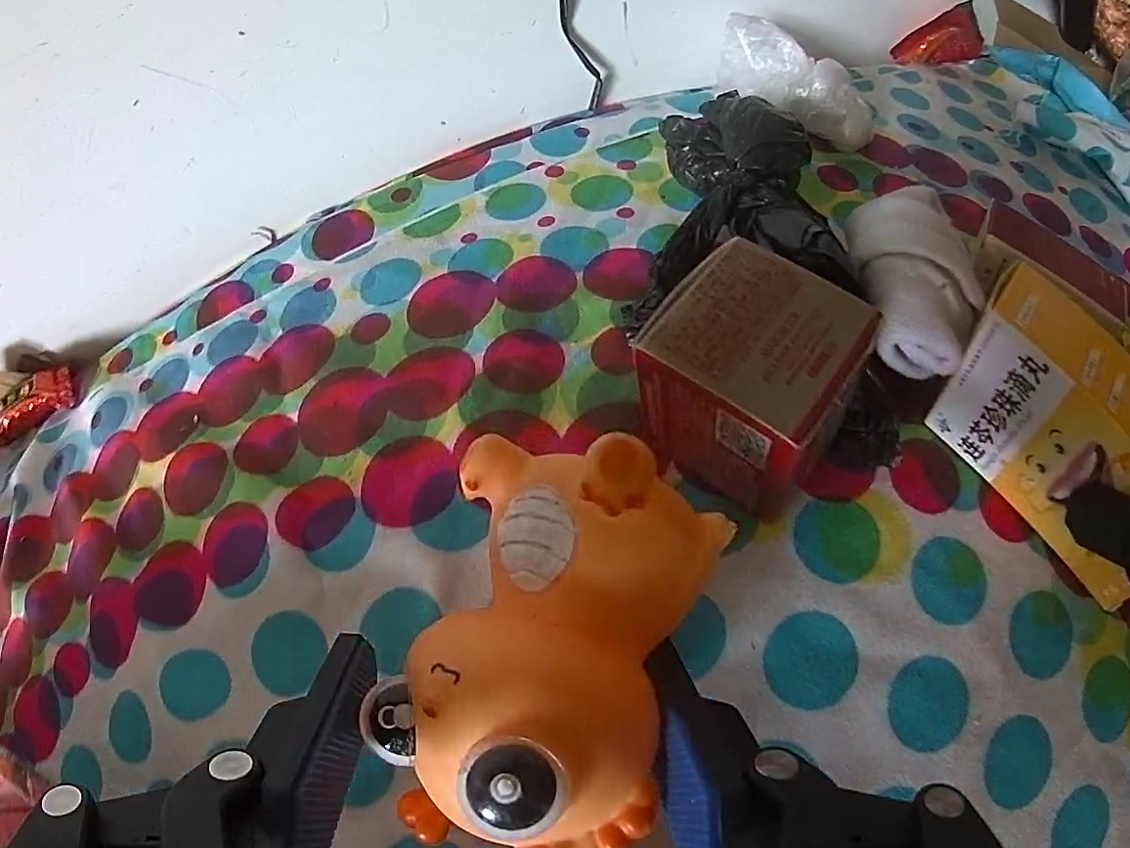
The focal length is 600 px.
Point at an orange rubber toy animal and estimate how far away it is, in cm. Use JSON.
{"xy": [536, 708], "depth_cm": 8.7}
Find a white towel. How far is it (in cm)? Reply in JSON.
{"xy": [910, 257], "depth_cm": 12.2}
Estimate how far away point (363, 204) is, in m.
0.234
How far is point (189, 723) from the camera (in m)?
0.153
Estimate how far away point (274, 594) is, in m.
0.166
